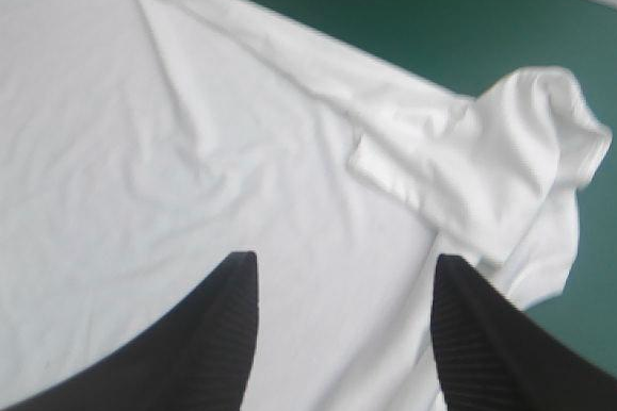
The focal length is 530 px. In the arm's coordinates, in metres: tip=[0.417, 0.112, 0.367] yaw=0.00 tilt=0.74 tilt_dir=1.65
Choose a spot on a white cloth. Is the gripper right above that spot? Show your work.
White cloth: pixel (185, 128)
Where the gripper would land: (367, 339)
Error right in the image ≈ -0.157 m
Error up in the image ≈ 0.173 m
Image right, in the arm's axes = (cos(yaw), sin(yaw)) = (cos(0.00), sin(0.00)) = (1.000, 0.000)
Image up, in the arm's axes = (-sin(yaw), cos(yaw)) = (0.000, 1.000)
Move = error right * image right + error up * image up = -0.157 * (1.000, 0.000) + 0.173 * (0.000, 1.000) = (-0.157, 0.173) m
Goal = tip + move = (0.417, 0.112) + (-0.157, 0.173) = (0.260, 0.285) m
Distance to move = sqrt((-0.157)^2 + 0.173^2) = 0.234 m
Lined up (within 0.02 m)? 0.234 >= 0.02, so no
